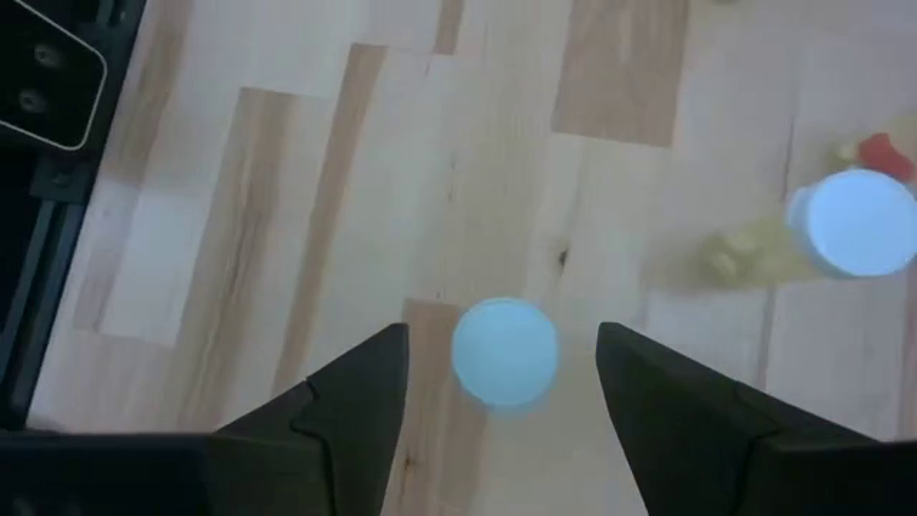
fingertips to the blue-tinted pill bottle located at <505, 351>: 0.006 metres.
